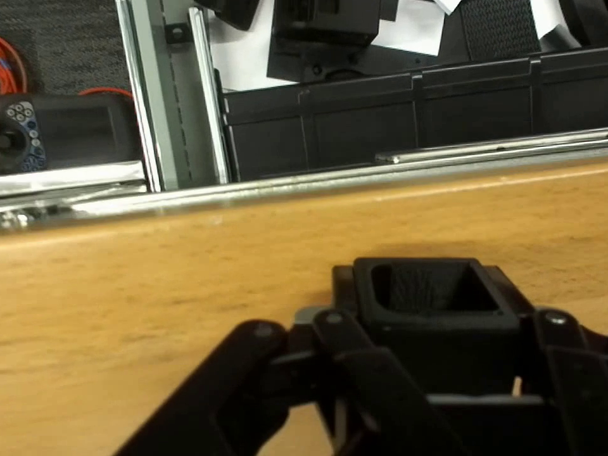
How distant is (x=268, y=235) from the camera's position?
0.596 ft

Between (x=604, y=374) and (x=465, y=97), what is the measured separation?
1.042 ft

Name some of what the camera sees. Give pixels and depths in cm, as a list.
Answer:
- hollow square-mouthed block [445,354]: 12.6 cm

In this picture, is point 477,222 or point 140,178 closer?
point 477,222

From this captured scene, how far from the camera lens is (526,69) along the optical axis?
36.6 cm

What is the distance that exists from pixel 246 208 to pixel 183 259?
1.22 inches

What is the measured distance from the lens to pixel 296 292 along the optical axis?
0.611ft

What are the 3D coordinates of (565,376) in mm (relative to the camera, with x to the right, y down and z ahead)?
(53, 30, 91)

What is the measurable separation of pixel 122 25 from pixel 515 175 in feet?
0.983

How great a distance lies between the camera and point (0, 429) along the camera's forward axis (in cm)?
19.0

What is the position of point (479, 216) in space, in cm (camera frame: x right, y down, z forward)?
(7.1, -0.5, 18.5)

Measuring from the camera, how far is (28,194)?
1.396 feet

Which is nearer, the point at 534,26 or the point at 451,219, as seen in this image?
the point at 451,219

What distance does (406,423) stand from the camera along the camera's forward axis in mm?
78

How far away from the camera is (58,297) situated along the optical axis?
18.2 centimetres

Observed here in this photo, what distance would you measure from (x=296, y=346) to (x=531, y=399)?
0.183 feet

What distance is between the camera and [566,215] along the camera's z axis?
186mm

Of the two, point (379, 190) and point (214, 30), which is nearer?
point (379, 190)
